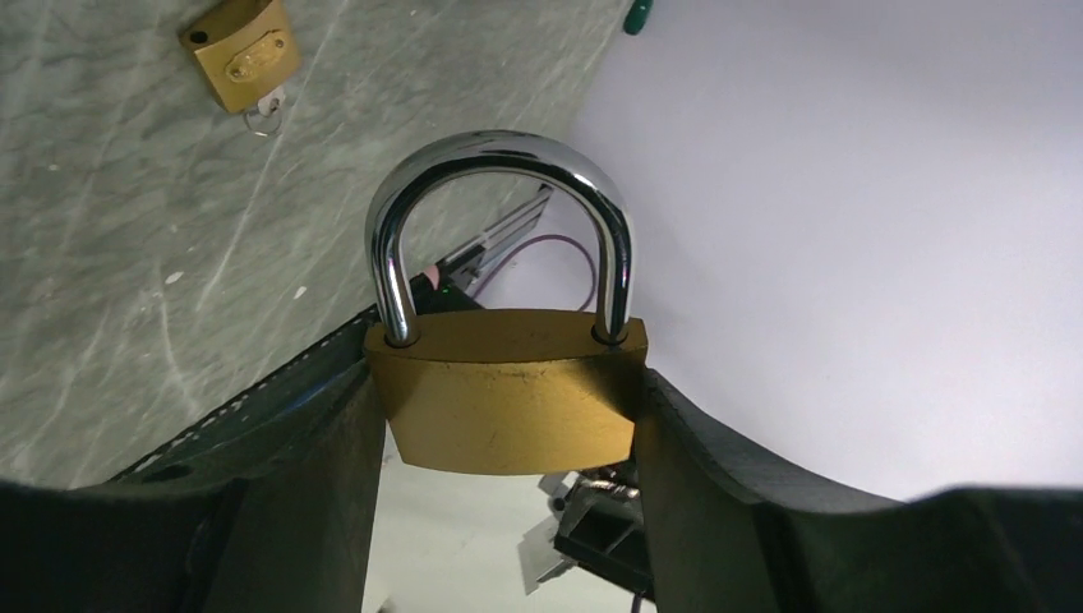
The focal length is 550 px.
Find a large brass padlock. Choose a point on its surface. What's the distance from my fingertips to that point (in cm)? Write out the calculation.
Where the fingertips would meet: at (517, 374), depth ≈ 14.9 cm
Large brass padlock: at (508, 386), depth ≈ 11.9 cm
Ahead = object depth − fingertip depth = 11.9 − 14.9 = -3.0 cm
Right of the fingertips ≈ -0.1 cm
Down from the fingertips ≈ -0.1 cm
Distance = √(ahead² + right² + down²) = √((-3.0)² + (-0.1)² + (-0.1)²) = 3.0 cm
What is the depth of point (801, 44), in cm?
58.5
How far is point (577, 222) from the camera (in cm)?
80.0
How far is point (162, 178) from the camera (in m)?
0.21
